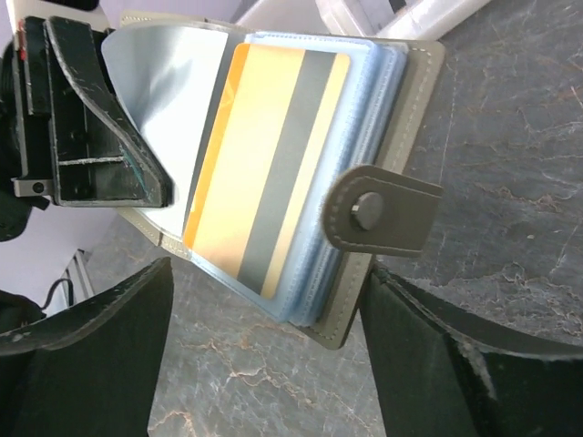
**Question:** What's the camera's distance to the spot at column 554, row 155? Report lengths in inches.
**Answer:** 9.1 inches.

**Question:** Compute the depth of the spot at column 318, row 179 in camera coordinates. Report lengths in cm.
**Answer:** 12.5 centimetres.

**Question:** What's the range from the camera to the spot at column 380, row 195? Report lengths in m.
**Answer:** 0.106 metres.

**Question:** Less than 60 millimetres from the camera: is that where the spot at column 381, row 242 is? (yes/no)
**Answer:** No.

